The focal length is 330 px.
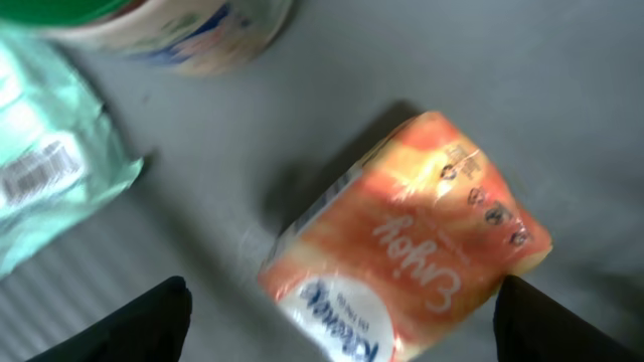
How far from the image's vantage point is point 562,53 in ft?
0.336

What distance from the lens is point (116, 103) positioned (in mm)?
125

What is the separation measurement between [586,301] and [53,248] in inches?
8.33

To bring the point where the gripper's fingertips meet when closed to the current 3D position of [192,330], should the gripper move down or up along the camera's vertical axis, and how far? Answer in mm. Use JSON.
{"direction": "down", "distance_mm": 30}

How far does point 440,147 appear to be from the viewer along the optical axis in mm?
84

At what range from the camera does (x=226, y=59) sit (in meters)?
0.104

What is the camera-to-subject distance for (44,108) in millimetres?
109

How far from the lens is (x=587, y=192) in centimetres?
10.8

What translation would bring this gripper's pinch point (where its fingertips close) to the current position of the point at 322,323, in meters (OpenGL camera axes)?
(0.001, -0.008, -0.001)

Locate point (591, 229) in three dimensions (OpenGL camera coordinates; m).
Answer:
(0.091, -0.016, -0.109)

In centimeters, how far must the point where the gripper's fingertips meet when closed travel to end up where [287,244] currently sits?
1.8

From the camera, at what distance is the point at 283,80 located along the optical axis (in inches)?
4.57

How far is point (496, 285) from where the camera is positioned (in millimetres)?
87

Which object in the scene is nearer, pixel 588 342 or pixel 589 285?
pixel 588 342

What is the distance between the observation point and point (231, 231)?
12.9 centimetres

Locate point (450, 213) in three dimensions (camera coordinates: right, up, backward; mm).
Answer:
(33, -8, -86)

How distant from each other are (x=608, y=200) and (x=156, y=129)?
0.162 metres

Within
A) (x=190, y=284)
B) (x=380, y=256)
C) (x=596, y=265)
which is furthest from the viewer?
(x=190, y=284)

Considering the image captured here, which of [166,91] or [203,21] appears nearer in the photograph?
[203,21]

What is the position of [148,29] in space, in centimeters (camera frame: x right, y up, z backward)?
(-3.6, 3.1, -6.7)

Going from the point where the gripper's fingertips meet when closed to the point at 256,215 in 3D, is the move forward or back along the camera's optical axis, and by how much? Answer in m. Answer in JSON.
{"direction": "forward", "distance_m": 0.031}

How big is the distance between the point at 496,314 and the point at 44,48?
16.9 centimetres

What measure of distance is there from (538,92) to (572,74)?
0.035 ft

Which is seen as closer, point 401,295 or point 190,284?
point 401,295

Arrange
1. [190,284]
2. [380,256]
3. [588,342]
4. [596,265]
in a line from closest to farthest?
1. [588,342]
2. [380,256]
3. [596,265]
4. [190,284]

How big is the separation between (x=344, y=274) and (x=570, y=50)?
99mm

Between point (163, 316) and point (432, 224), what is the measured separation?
0.070 metres
